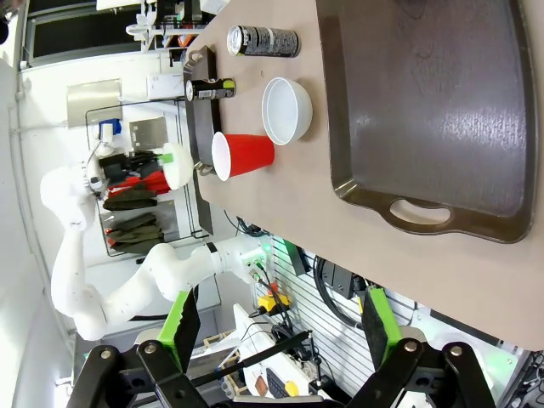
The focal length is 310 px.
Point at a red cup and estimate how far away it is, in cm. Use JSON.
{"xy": [239, 155], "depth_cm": 57.0}
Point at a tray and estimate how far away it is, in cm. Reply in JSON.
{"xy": [433, 121], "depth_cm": 30.0}
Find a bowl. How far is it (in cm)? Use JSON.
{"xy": [287, 110], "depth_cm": 53.8}
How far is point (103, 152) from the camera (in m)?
0.627
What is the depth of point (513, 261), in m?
0.247
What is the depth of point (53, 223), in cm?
321.5
